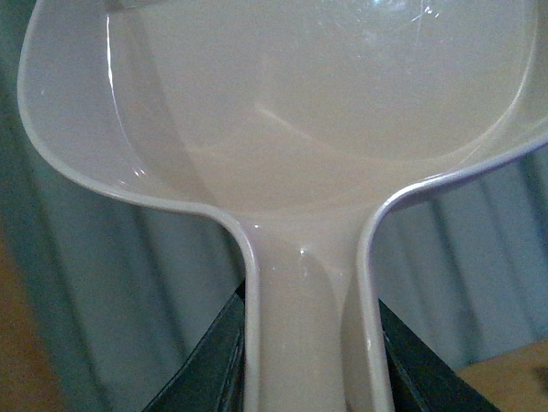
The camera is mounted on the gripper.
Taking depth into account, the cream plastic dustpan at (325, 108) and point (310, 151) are one inch apart.
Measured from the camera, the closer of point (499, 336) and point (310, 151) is point (310, 151).
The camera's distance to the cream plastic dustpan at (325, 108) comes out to seven inches.
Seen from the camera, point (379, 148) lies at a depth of six inches.
